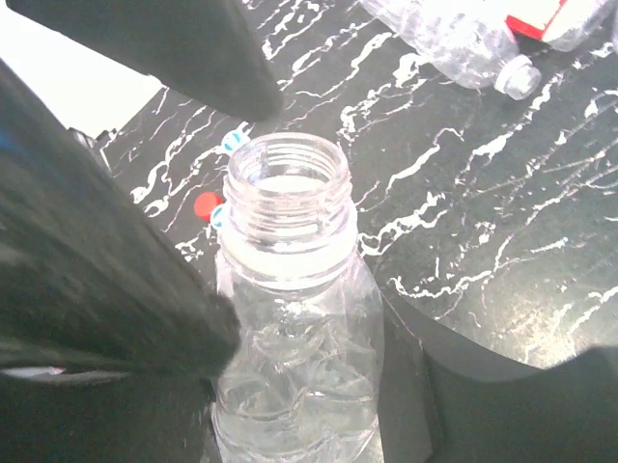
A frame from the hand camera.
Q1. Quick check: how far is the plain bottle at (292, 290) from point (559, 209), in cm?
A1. approximately 31.3 centimetres

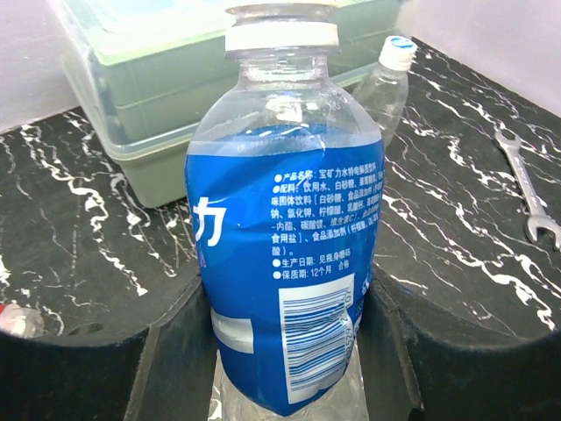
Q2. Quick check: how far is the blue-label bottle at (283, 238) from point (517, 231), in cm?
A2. approximately 50.7 centimetres

